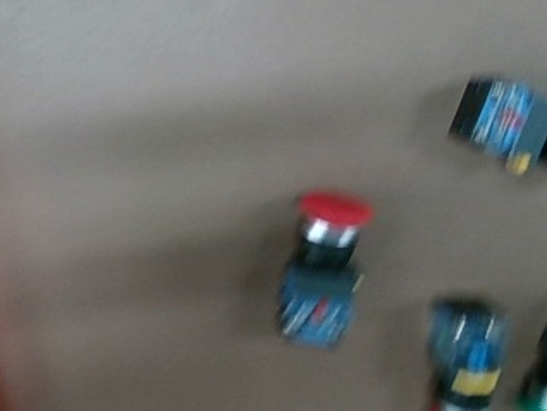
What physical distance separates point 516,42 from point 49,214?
0.273 metres

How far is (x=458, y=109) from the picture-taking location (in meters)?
0.381

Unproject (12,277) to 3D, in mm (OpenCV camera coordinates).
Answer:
(-147, 41, 362)

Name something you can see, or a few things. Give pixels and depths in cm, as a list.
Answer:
- red button (322,263): 36.7 cm

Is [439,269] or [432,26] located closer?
[432,26]

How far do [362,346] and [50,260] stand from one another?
0.189 metres

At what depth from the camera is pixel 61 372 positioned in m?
0.379

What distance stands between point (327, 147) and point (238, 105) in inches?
2.17

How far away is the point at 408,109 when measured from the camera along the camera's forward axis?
378 millimetres

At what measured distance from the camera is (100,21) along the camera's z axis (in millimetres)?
340

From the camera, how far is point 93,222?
0.363 metres

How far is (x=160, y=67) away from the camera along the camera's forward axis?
351 mm

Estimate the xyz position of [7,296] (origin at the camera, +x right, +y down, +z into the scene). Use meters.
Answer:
(-0.151, 0.052, 0.364)

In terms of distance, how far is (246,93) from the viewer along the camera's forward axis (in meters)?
0.362

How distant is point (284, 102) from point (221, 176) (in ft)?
0.175

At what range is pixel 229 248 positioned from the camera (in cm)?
38.0

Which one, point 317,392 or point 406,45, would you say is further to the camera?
point 317,392

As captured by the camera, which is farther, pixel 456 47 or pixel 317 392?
pixel 317 392
